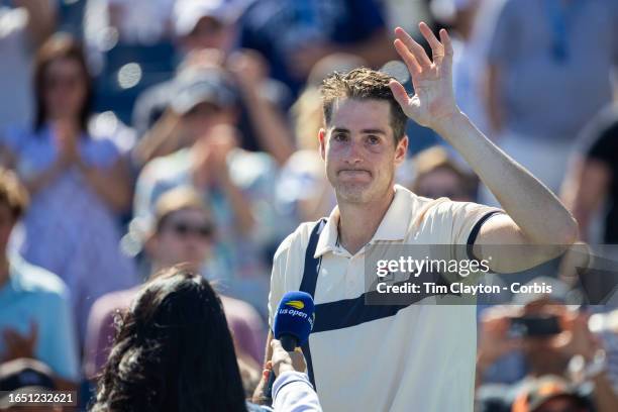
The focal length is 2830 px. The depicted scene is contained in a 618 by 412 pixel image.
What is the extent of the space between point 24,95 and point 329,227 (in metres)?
10.1

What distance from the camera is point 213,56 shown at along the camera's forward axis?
61.9 ft

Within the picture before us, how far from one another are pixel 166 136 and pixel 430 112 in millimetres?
9233

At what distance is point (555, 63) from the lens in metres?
18.4

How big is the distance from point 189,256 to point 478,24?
536 cm

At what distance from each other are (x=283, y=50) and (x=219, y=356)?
12595 millimetres

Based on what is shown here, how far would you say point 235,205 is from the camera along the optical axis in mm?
16922

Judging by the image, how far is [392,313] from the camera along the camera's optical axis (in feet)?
30.1

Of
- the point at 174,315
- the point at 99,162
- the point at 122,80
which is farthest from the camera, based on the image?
the point at 122,80

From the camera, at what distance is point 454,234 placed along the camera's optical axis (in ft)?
29.9

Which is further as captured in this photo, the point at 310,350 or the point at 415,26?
the point at 415,26

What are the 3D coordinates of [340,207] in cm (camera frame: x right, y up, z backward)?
(11, -1, -971)

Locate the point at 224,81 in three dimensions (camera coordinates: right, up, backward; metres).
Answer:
(-0.55, 0.81, -18.45)

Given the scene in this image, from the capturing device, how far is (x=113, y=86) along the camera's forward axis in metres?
20.7

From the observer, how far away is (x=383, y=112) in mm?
9484

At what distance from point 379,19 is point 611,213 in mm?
3918

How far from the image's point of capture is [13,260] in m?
14.5

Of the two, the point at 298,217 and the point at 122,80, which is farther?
the point at 122,80

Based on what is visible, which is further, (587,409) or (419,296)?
(587,409)

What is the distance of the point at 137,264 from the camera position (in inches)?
693

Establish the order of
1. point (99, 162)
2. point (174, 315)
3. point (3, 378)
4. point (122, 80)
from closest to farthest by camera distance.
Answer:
1. point (174, 315)
2. point (3, 378)
3. point (99, 162)
4. point (122, 80)

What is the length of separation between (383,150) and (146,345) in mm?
1856

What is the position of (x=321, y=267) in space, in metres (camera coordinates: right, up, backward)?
(0.04, -0.21, -9.55)
